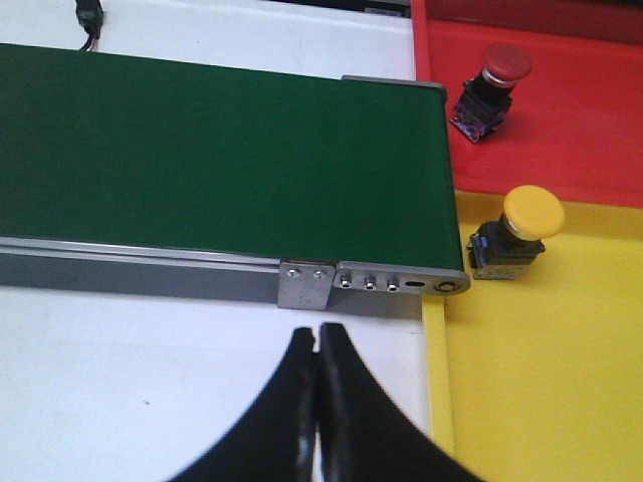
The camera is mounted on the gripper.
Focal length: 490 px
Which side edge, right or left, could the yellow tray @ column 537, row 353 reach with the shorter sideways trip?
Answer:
Right
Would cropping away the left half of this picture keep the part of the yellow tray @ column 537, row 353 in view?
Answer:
Yes
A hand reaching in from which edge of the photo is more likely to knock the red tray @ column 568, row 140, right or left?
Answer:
Right
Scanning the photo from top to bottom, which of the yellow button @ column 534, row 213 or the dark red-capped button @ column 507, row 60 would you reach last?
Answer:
The yellow button
